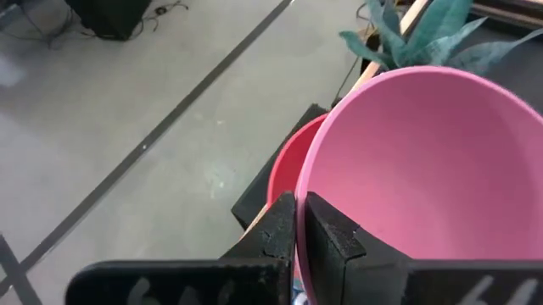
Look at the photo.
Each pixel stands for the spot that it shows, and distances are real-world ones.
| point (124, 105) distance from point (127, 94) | 0.1 meters. |
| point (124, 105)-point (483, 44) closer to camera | Point (483, 44). |
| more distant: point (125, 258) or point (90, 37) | Point (90, 37). |
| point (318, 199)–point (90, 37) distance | 2.7 meters. |
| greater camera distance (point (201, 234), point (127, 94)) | Point (127, 94). |
